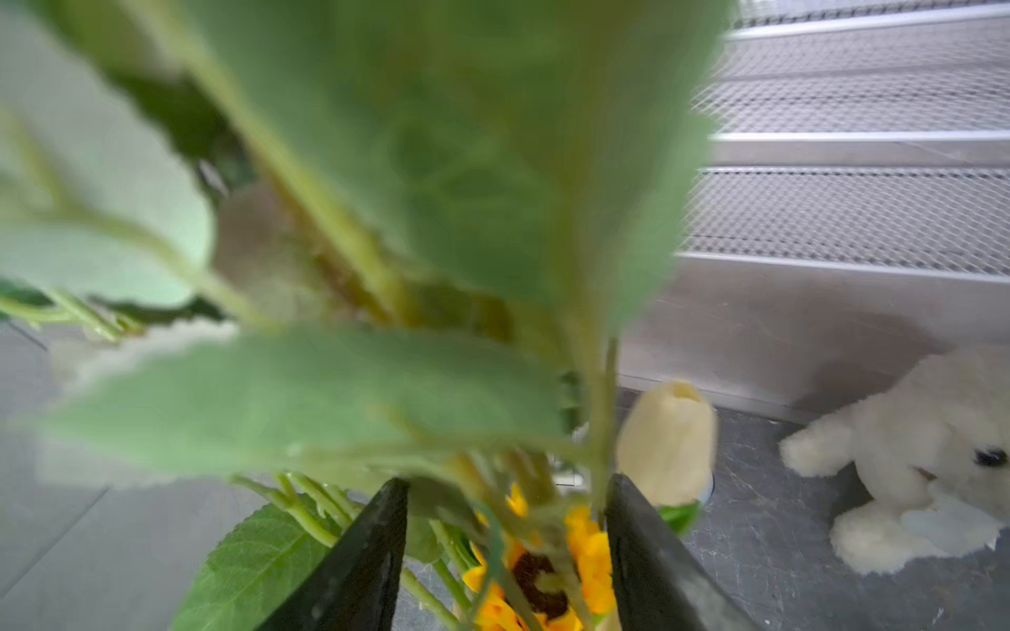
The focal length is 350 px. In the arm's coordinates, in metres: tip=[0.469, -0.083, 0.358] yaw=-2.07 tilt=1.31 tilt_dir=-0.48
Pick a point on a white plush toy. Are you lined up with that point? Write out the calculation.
White plush toy: at (917, 465)
Going straight down, the gripper lands at: (504, 501)
Gap right in the picture ≈ 0.308 m
Gap up in the picture ≈ 0.087 m
Picture right, in the arm's axes = (cos(yaw), sin(yaw)) = (cos(-2.07), sin(-2.07)) = (-0.479, -0.878)
Picture up, in the arm's axes = (-sin(yaw), cos(yaw)) = (0.878, -0.479)
Move = gap right × picture right + gap up × picture up = 0.308 × (-0.479, -0.878) + 0.087 × (0.878, -0.479) = (-0.071, -0.312) m
Target = tip + move = (0.469, -0.083) + (-0.071, -0.312) = (0.398, -0.395) m
Length of the move = √((-0.071)² + (-0.312)²) = 0.320 m
Lined up (within 0.02 m)? 0.320 ≥ 0.02, so no
